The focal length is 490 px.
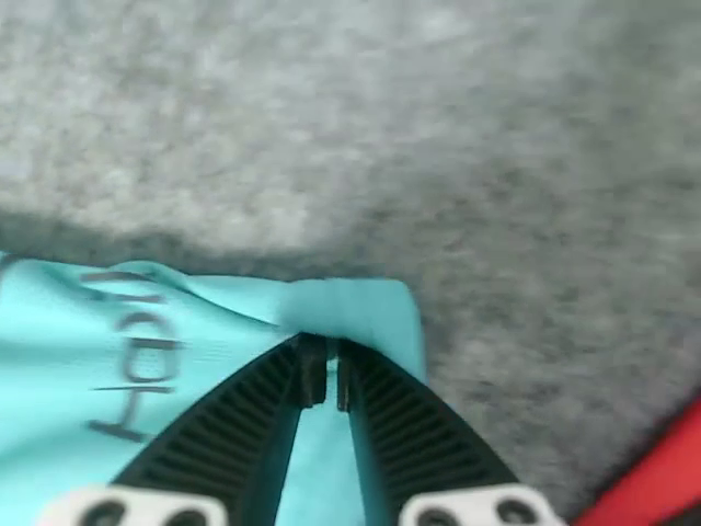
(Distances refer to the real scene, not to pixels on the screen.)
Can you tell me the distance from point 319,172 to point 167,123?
34 millimetres

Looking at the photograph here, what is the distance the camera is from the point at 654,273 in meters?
0.118

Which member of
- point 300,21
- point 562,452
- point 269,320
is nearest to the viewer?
point 300,21

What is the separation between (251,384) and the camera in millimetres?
104

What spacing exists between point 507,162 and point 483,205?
11 mm

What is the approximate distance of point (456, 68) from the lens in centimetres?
10.0

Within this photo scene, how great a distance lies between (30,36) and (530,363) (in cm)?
13.5

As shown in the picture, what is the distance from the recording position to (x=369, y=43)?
0.321 feet

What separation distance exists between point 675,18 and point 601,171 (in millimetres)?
31

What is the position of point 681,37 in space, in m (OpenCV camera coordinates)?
(0.063, -0.044, 0.096)

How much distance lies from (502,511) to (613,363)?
0.234 feet

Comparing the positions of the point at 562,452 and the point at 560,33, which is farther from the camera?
the point at 562,452

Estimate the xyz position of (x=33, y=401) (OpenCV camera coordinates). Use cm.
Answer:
(-8.5, 3.6, 12.8)

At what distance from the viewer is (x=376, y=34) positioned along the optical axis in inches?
3.83

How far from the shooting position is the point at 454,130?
0.344 ft

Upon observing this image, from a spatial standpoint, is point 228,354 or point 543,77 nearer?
point 543,77

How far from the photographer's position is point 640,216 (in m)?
0.112

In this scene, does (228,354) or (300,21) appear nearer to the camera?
(300,21)

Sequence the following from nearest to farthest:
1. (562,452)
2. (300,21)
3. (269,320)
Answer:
1. (300,21)
2. (269,320)
3. (562,452)

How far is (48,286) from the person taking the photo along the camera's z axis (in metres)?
0.116

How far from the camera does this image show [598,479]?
145 mm

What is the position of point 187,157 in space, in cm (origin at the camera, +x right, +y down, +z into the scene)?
(-3.8, -2.3, 10.8)
